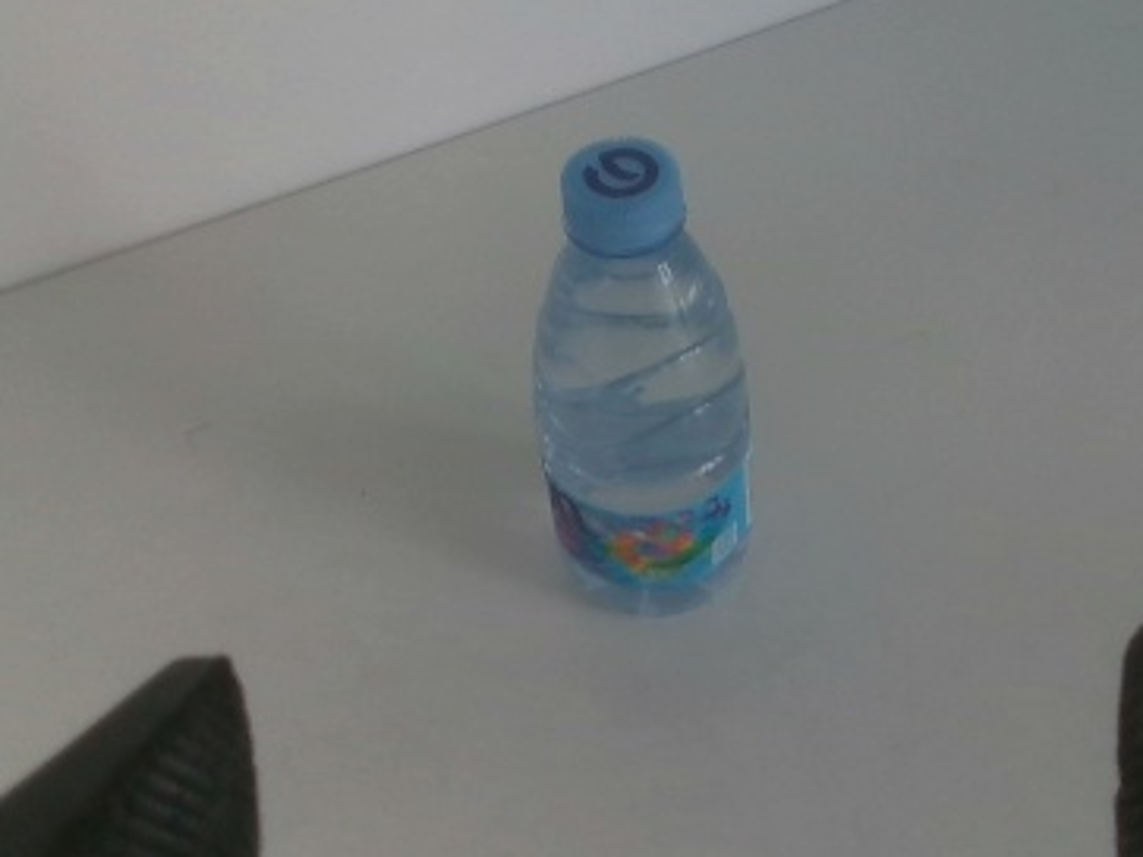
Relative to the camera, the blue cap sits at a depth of 358 millimeters.
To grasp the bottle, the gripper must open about 61 millimeters.
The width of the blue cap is 29 millimeters.
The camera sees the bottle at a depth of 396 millimeters.
